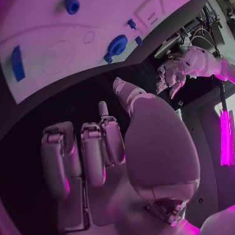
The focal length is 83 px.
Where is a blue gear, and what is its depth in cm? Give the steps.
Position in the image: (116, 46)
Edge pixels: (104, 59), (126, 37)
Span in pixels = √((126 − 104)² + (59 − 37)²) = 31 px
Actual span ≈ 7.8 cm
Distance = focal length × actual span ÷ span in pixels = 83 × 7.8 ÷ 31 = 20.9 cm
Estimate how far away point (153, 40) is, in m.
0.364
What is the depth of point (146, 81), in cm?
165.5
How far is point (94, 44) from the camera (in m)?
0.142
